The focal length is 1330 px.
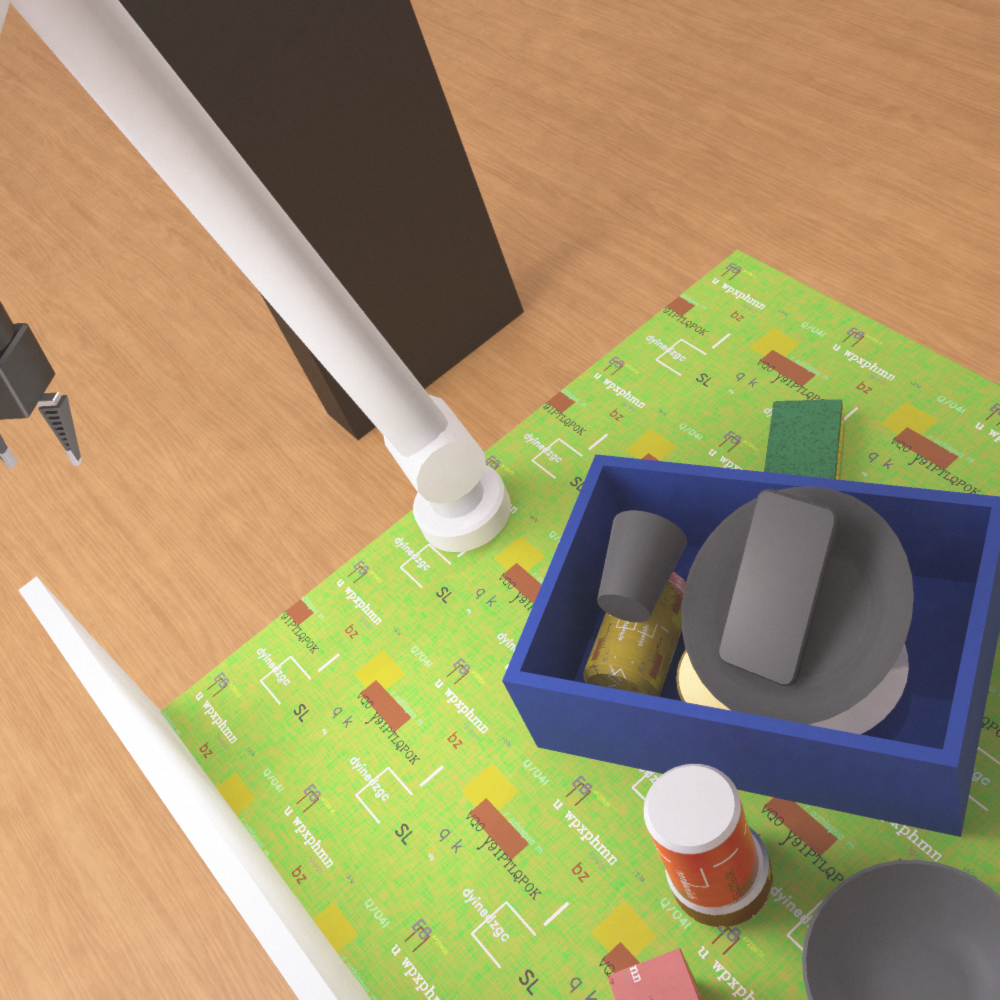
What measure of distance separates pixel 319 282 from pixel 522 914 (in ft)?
1.881

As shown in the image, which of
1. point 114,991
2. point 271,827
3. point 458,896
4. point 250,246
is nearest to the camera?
point 250,246

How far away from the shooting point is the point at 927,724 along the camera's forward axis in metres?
1.148

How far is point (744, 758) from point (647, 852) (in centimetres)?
12.4

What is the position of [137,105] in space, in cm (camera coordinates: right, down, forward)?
(-26.8, -29.1, 98.2)

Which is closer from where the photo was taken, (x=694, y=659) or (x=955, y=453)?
(x=694, y=659)

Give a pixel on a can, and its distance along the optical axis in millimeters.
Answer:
(702, 835), 990 millimeters

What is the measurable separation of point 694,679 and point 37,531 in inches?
68.85

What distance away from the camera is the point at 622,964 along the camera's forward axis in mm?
1094

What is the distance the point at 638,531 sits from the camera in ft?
3.918

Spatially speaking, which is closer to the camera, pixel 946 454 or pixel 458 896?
pixel 458 896

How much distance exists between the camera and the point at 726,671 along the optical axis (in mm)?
1151

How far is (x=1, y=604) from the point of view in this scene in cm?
246.3

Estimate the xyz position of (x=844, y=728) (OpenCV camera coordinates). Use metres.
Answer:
(0.298, 0.198, 1.153)

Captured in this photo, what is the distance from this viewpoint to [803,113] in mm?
2707

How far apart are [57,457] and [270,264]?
5.663 feet

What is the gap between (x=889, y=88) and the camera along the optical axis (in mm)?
2680

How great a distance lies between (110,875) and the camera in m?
2.020
